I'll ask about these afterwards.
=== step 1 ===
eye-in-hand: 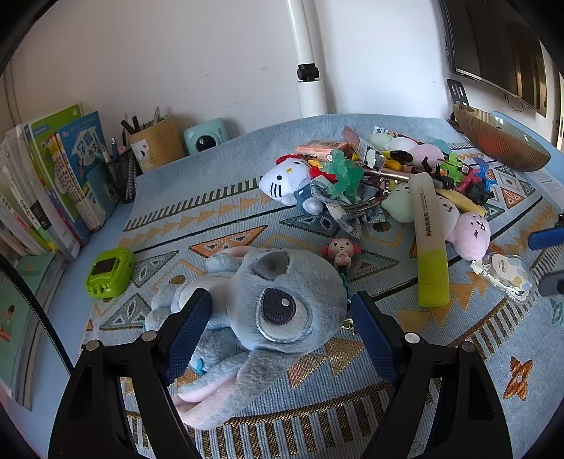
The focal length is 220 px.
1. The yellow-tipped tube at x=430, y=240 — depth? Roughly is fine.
roughly 5 inches
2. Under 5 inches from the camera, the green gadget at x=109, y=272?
nope
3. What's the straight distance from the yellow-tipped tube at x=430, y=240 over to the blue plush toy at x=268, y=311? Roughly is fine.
roughly 5 inches
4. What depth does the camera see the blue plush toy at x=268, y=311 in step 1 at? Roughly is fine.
roughly 4 inches
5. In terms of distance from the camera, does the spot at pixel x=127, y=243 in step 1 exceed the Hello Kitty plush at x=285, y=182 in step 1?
yep
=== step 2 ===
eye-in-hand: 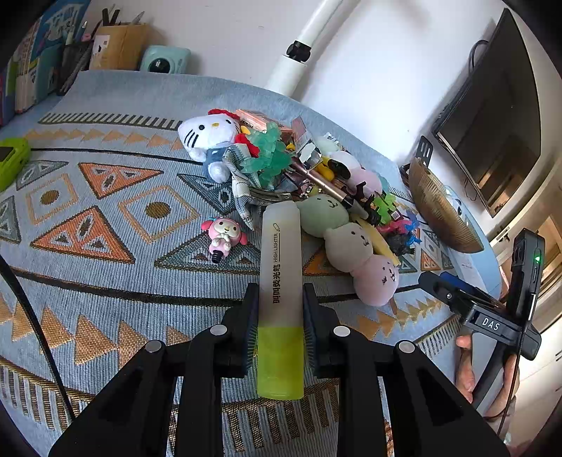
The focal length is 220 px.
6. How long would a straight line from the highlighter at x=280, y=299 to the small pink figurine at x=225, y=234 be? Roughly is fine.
roughly 2 inches
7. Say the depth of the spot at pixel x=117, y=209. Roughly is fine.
roughly 5 inches
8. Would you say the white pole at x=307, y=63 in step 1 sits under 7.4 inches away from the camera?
nope
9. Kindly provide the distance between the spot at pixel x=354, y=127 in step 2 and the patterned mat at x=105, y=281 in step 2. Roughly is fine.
roughly 20 inches
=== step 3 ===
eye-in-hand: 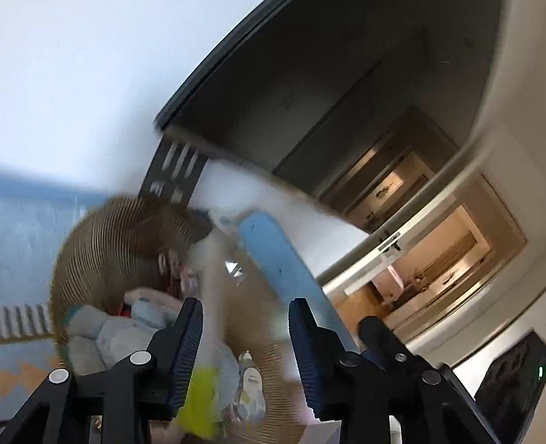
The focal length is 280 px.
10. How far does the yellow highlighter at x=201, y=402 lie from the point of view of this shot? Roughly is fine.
roughly 6 inches
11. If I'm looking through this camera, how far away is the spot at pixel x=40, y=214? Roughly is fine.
roughly 8 inches
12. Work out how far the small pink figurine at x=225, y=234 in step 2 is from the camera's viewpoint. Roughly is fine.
roughly 5 inches
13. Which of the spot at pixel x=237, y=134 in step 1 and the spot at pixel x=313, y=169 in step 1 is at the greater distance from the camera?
the spot at pixel x=237, y=134 in step 1
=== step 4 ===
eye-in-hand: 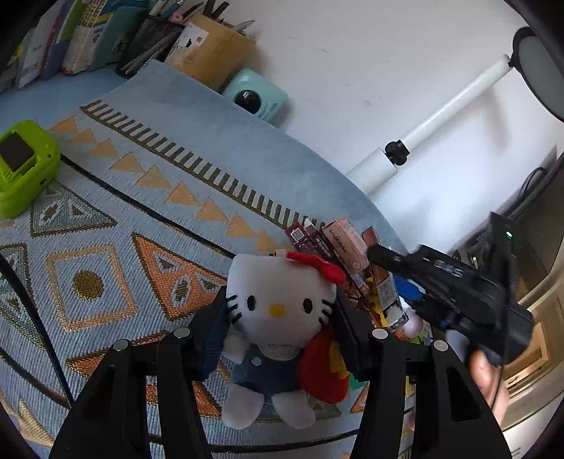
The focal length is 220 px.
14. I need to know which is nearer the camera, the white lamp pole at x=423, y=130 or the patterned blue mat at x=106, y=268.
the patterned blue mat
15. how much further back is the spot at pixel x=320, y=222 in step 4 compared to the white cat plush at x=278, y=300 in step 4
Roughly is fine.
roughly 6 inches
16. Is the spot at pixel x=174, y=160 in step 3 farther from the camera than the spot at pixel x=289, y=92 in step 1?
nope
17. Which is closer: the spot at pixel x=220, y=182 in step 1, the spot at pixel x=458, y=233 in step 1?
the spot at pixel x=458, y=233 in step 1
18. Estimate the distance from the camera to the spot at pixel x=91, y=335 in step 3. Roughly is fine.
roughly 5 inches
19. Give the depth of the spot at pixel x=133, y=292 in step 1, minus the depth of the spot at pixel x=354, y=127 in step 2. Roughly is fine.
-10 inches
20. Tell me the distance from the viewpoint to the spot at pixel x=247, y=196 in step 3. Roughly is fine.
roughly 18 inches
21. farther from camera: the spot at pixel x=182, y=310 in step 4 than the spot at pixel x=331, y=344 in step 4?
yep
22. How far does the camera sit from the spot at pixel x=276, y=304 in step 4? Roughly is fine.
roughly 4 inches
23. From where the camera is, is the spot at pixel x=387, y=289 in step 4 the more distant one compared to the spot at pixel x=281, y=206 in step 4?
nope
